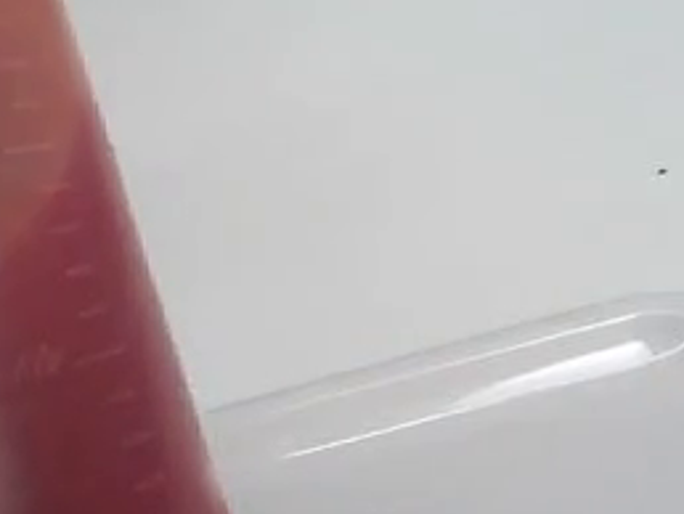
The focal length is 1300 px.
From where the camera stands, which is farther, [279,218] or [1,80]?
[279,218]

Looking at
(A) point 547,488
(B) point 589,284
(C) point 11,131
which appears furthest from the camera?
(B) point 589,284

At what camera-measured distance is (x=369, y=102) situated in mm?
407

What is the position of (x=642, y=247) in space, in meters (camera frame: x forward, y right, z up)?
(0.335, 0.075, 0.003)

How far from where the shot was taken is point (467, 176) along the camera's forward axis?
1.214ft

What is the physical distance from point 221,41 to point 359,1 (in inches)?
1.99

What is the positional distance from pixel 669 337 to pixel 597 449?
3.6cm

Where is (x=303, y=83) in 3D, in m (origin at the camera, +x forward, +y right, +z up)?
(0.422, -0.012, 0.057)

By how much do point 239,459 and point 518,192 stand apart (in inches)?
4.41

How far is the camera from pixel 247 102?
42.0 centimetres

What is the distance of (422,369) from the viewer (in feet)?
1.04

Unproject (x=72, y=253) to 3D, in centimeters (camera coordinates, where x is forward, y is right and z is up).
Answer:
(15.6, -3.2, 0.0)

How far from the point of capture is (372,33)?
1.439 ft

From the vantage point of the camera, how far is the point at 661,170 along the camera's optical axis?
0.36 meters

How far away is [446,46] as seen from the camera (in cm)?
42.3

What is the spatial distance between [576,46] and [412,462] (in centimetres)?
17.0

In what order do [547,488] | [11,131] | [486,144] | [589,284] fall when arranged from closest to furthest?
[11,131] < [547,488] < [589,284] < [486,144]

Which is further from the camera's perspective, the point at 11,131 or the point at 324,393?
the point at 324,393

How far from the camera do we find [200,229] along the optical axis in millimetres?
373

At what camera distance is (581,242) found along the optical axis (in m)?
0.34

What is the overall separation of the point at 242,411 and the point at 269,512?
0.03m

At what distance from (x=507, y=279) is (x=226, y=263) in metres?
0.08
